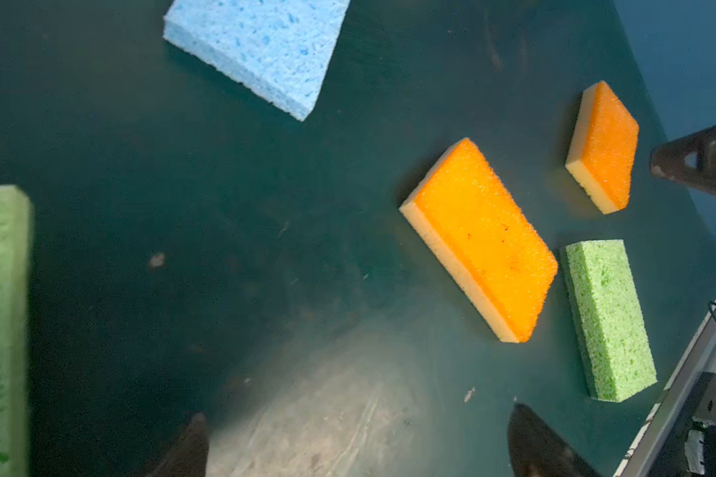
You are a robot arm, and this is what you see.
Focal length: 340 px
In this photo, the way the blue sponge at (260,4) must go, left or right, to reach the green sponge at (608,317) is right.
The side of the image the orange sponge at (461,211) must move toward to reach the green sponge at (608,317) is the right.
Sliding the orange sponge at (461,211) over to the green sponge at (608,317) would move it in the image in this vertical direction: down.
